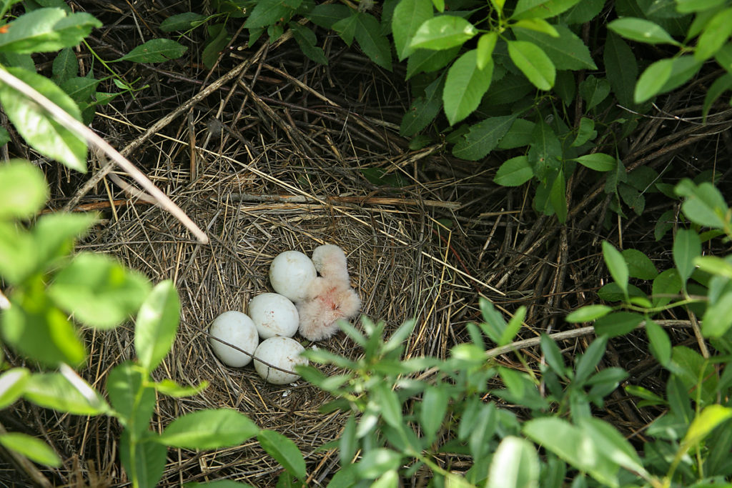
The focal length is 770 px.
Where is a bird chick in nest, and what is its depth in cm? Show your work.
Position in the image: (327, 296)
Endpoints: (318, 339), (337, 246)
Apparent size = sqrt((337 - 318)^2 + (339 - 246)^2) = 95 px
Actual size: about 8.7 cm
Distance = focal length * actual size / apparent size = 770 * 8.7 / 95 = 70.5 cm
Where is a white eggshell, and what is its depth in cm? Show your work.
Position in the image: (279, 359)
Endpoints: (256, 371), (302, 346)
Apparent size = sqrt((302 - 256)^2 + (371 - 346)^2) = 52 px
Actual size: about 4.4 cm
Distance = focal length * actual size / apparent size = 770 * 4.4 / 52 = 65.2 cm
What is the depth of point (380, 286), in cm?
71.2
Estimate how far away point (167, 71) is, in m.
0.670
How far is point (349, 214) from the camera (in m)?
0.713
